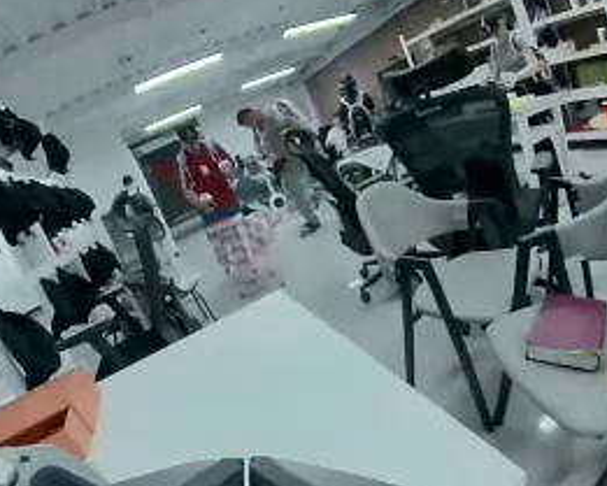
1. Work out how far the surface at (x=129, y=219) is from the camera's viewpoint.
roughly 1.341 metres
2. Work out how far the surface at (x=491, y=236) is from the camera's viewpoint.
roughly 1.327 metres
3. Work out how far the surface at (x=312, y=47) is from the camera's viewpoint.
roughly 5.153 metres
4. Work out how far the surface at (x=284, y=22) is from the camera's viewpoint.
roughly 4.718 metres
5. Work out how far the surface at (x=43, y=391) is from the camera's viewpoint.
roughly 0.512 metres
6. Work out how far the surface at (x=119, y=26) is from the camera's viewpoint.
roughly 2.810 metres
